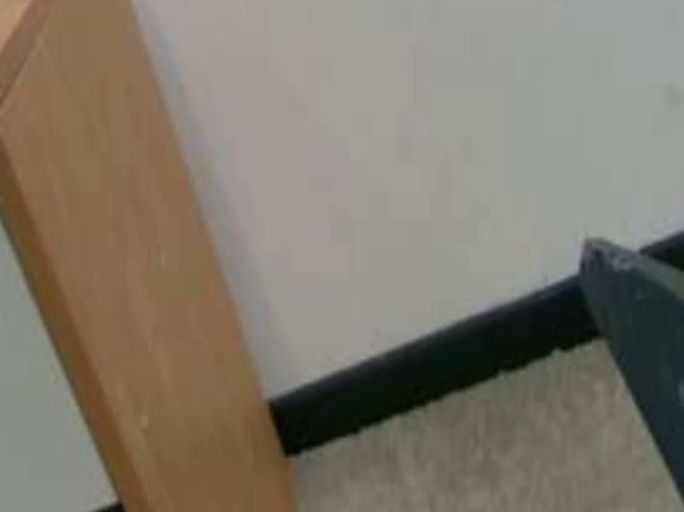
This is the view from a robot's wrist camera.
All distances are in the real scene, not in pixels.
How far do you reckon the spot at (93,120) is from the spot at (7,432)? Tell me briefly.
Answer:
Somewhere around 15 centimeters.
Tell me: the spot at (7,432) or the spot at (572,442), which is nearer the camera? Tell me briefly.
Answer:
That's the spot at (7,432).
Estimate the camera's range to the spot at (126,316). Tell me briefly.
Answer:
Roughly 44 centimeters.
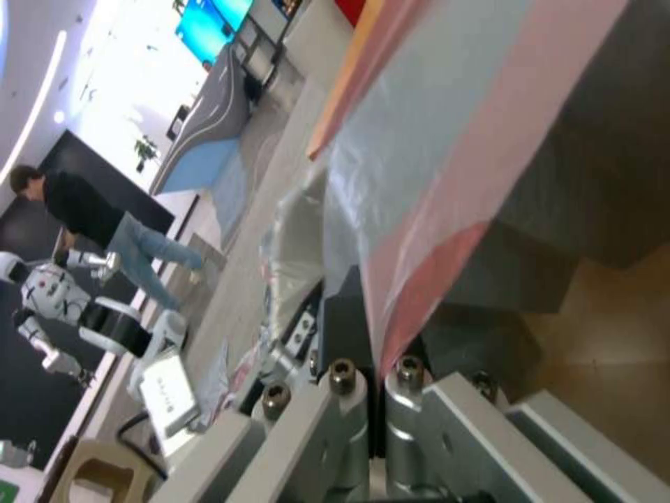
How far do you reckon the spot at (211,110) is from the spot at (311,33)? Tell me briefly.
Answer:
Somewhere around 373 centimeters.
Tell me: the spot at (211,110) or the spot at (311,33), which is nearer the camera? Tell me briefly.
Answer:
That's the spot at (311,33).
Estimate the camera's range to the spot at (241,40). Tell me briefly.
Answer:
Roughly 496 centimeters.
